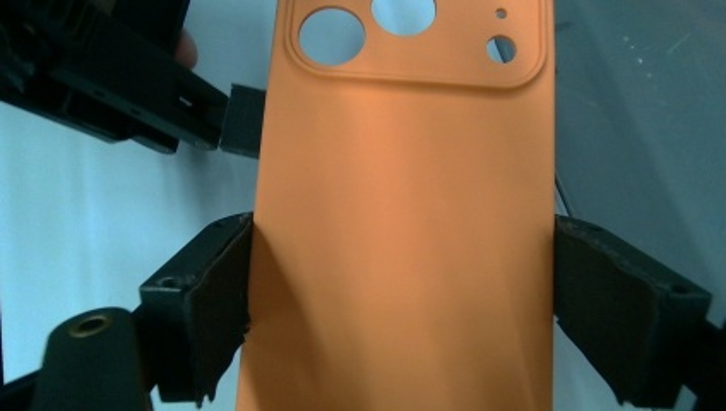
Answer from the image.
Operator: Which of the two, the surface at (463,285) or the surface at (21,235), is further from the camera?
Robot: surface at (21,235)
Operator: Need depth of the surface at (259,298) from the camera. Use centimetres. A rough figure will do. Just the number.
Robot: 8
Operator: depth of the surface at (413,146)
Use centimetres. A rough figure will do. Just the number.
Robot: 8
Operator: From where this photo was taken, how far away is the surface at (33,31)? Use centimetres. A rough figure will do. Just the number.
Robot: 9
